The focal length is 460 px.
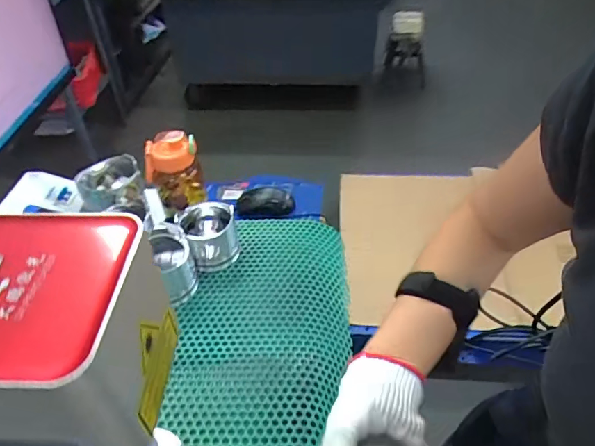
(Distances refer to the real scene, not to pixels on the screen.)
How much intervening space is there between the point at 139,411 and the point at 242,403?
1.194 feet

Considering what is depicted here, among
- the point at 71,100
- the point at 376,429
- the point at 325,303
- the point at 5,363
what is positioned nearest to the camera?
the point at 5,363

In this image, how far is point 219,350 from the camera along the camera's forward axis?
649 mm

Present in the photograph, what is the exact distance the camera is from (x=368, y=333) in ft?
4.704

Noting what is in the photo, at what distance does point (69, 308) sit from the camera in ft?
0.675

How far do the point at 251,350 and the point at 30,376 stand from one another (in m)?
0.483

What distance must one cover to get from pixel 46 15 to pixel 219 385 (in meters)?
0.639

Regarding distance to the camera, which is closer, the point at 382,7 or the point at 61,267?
the point at 61,267

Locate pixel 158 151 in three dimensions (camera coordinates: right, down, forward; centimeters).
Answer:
(-24.2, -12.6, 79.7)

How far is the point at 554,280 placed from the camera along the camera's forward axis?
2.303 feet

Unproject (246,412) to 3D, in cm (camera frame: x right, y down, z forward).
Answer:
(-6.5, 23.9, 57.6)

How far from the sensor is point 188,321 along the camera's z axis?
69.1cm

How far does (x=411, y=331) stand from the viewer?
0.387 meters

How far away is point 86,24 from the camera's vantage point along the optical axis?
6.954 feet

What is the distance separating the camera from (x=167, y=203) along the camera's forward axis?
0.874 m

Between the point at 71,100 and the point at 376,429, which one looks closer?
the point at 376,429

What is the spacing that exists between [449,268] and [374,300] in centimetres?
132.6

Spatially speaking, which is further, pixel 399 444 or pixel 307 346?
pixel 307 346

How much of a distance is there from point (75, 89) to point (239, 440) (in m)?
1.992

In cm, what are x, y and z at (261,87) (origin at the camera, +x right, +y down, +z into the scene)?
(-21.2, -78.6, 265.2)

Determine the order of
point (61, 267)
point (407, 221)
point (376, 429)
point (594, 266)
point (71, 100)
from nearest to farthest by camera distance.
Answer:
point (61, 267), point (594, 266), point (376, 429), point (407, 221), point (71, 100)

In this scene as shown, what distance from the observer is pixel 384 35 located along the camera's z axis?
272.3 centimetres
